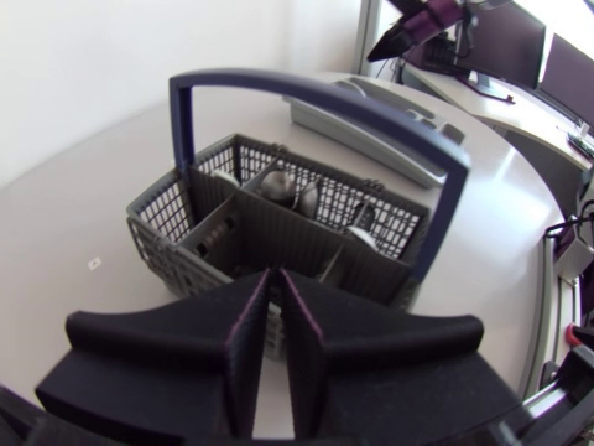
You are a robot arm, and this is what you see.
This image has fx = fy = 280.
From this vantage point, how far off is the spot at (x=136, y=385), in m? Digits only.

0.034

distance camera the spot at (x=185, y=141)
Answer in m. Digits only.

0.214

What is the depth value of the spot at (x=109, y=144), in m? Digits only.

0.477

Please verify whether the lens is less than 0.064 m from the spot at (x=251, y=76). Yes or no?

No.

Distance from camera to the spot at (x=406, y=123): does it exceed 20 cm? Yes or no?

No.

